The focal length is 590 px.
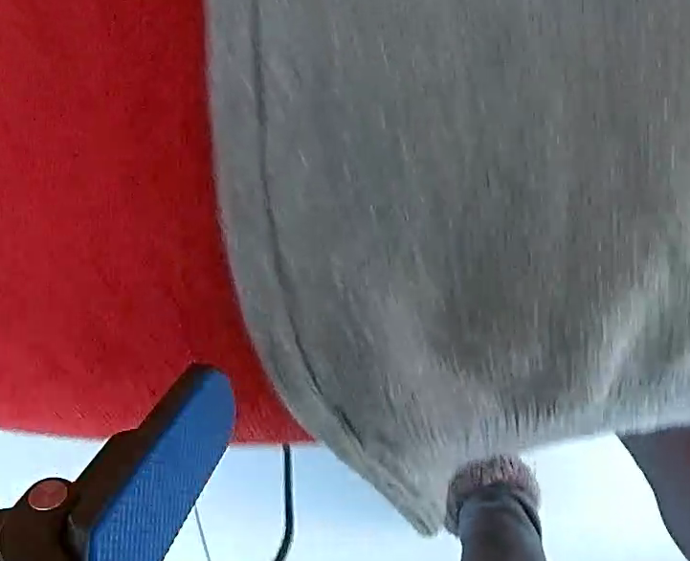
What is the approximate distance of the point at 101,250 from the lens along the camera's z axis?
15.8cm

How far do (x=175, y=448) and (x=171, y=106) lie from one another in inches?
3.61

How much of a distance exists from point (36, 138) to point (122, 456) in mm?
103

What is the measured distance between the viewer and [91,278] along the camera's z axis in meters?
0.160

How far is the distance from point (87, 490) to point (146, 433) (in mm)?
17

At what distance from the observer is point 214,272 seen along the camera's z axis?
0.531 ft

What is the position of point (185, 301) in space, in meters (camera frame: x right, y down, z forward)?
(-0.046, 0.007, 0.163)

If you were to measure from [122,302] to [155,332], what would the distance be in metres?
0.013

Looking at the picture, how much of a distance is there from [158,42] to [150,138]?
26 mm

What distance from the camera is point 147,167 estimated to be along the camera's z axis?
0.153m

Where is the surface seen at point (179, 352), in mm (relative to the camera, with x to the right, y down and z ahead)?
(-49, 22, 168)

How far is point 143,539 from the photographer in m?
0.086

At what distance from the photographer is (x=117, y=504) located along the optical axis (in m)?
0.080

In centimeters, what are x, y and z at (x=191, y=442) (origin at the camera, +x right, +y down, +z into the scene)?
(-3.0, 3.1, 10.6)

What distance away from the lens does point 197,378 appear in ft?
0.367

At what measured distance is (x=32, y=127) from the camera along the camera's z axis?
0.488 feet

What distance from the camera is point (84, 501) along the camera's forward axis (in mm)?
79
